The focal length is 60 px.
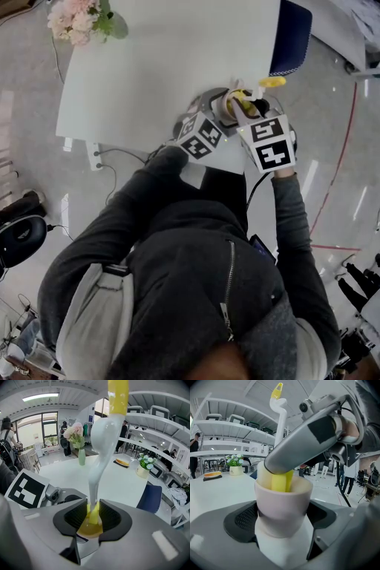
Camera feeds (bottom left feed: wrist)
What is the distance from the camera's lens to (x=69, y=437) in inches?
10.47

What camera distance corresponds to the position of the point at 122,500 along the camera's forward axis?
0.762ft

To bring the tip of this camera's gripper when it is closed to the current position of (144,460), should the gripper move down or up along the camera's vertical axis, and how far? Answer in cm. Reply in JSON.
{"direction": "up", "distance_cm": 15.4}

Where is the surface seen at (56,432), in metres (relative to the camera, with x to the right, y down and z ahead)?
(-2.258, -2.457, 2.337)

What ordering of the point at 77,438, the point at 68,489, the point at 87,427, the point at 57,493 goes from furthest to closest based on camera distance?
the point at 87,427 > the point at 77,438 > the point at 68,489 > the point at 57,493

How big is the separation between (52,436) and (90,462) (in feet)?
12.209

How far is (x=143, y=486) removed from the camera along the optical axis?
30.8 centimetres

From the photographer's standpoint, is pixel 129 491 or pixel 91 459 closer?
pixel 129 491

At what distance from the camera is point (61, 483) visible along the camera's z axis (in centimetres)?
27.5

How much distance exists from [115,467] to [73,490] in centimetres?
40.1

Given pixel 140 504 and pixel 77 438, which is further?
pixel 77 438

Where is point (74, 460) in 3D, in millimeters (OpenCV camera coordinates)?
(-192, -138, 498)

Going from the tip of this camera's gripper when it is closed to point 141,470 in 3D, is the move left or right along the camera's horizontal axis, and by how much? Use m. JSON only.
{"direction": "right", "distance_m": 0.383}

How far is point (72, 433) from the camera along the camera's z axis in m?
0.252

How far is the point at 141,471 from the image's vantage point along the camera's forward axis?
36.9cm

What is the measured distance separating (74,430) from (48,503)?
0.347 metres

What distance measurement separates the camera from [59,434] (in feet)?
7.798

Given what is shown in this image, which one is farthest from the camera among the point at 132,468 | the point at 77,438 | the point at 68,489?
the point at 132,468

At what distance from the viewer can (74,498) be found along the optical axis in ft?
0.523

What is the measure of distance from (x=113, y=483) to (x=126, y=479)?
11.4cm

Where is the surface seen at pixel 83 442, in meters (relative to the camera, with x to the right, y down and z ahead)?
(-0.077, -0.222, 0.338)

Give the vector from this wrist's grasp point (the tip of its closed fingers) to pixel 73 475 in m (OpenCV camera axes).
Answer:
(-0.127, -0.048, 0.229)

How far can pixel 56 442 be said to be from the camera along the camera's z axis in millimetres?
2656

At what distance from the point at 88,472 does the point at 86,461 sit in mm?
187

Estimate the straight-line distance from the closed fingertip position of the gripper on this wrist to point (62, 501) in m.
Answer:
0.087

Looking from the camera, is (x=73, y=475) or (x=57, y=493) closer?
(x=57, y=493)
